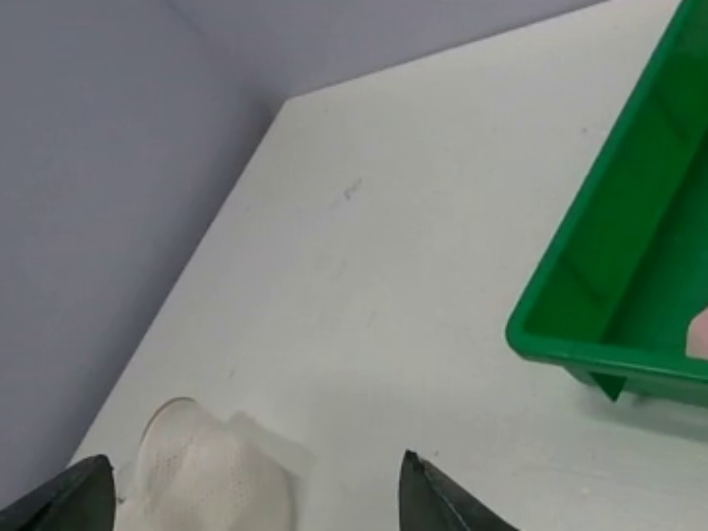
What lateral correction lines the TCP up with the green tray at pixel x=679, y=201 (centimeters)? Use signs: + is right.
Answer: 24.6
How far is it, along the gripper's heading, from the fingertips to the green tray (centimeters)?
Answer: 30.3
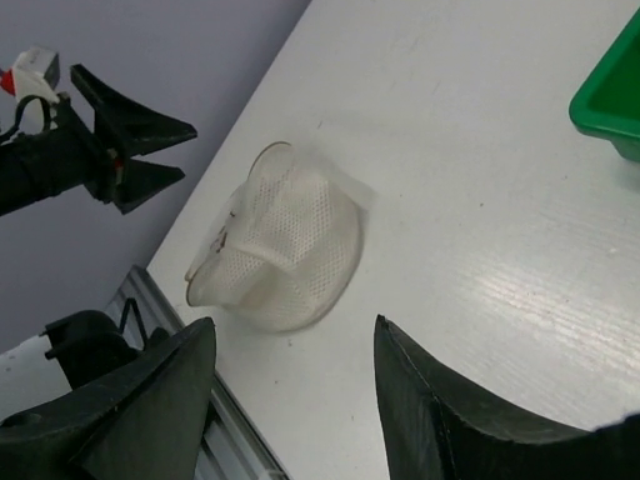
What lateral correction lines the TCP up with the green tray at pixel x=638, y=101 (centimeters)? Positive means right.
Answer: 21.8
How far is it, along the gripper's heading, from the fingertips to the green tray (centimeters)?
Answer: 20.8
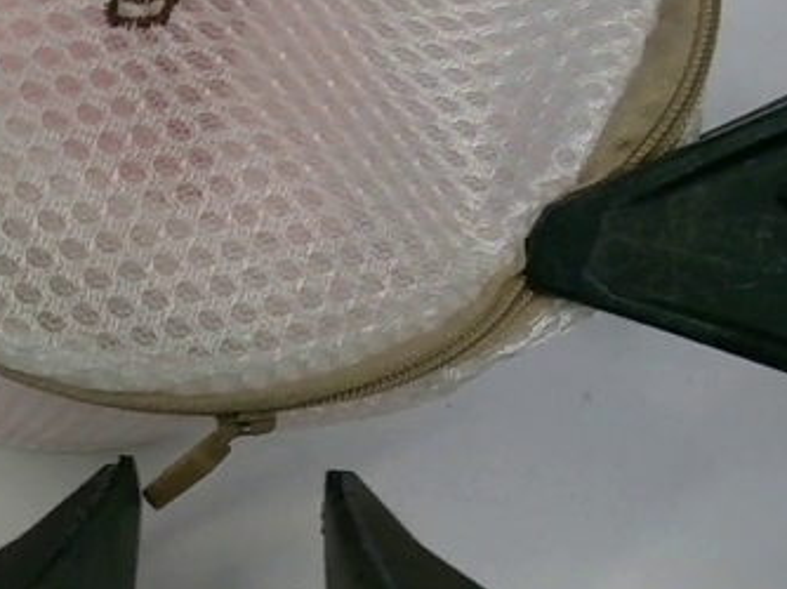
What lateral correction lines the TCP up with the laundry bag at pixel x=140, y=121 (centimeters)? Positive means right.
Answer: -1.2
How far is it, along the gripper's heading, from the fingertips to the laundry bag (centimeters)?
Answer: 2.8
